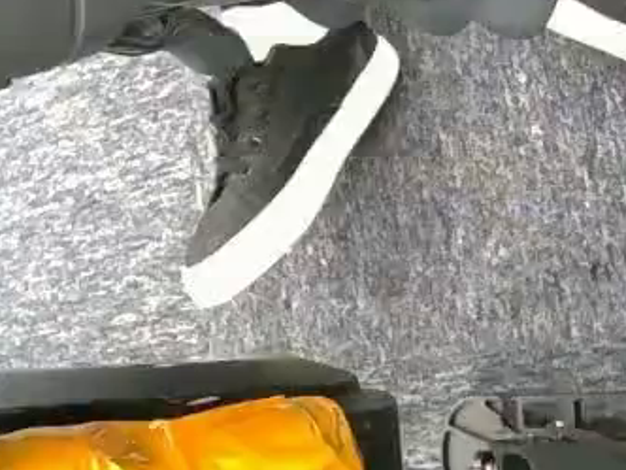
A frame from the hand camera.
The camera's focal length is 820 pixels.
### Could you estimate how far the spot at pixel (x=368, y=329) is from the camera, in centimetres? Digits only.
75.1

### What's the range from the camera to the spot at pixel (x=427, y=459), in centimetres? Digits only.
70.6

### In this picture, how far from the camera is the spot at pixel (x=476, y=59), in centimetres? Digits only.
75.7

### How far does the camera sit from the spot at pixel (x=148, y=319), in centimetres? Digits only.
85.2

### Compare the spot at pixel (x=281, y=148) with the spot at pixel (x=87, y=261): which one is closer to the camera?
spot at pixel (x=281, y=148)

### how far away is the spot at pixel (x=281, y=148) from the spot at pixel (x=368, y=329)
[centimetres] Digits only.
19.1

